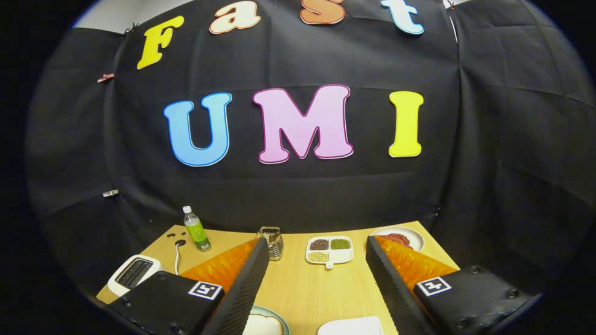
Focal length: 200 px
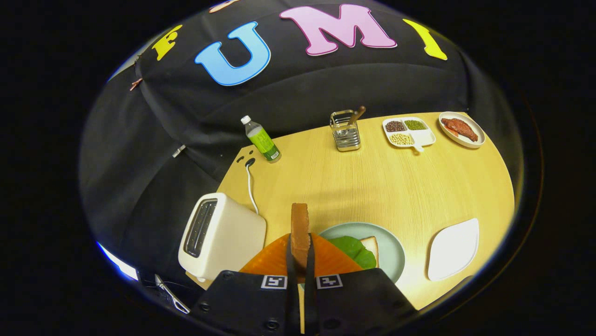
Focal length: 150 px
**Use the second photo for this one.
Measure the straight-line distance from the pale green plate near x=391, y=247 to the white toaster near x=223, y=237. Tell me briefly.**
30.9 centimeters or so.

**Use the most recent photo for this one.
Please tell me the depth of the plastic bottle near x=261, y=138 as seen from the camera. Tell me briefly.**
Somewhere near 49.5 centimeters.

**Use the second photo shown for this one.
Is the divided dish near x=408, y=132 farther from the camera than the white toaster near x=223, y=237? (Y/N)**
Y.

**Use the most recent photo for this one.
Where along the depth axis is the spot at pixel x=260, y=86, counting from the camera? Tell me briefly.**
Roughly 51.5 centimeters.

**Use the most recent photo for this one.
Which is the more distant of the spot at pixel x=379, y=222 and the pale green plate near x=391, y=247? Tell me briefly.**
I think the spot at pixel x=379, y=222.

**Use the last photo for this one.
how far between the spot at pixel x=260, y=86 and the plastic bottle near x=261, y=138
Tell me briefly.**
27.8 centimeters

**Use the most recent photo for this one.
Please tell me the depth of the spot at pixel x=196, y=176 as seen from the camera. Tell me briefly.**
The spot at pixel x=196, y=176 sits about 77.5 centimeters away.

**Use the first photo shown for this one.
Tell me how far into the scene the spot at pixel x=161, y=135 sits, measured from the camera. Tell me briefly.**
Depth: 77.3 centimeters.

